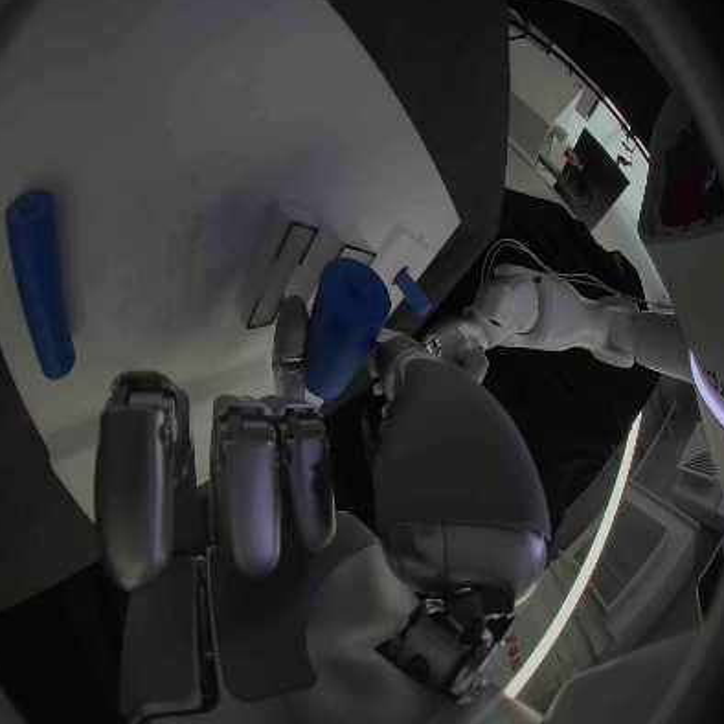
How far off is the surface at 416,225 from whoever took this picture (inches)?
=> Approx. 8.4 inches
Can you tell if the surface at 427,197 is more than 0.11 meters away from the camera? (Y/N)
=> Y
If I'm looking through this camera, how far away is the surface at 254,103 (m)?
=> Approx. 0.059 meters
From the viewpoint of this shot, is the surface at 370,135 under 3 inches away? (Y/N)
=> N
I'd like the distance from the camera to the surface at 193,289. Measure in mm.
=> Approx. 90 millimeters
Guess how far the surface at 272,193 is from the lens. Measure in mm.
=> Approx. 90 millimeters
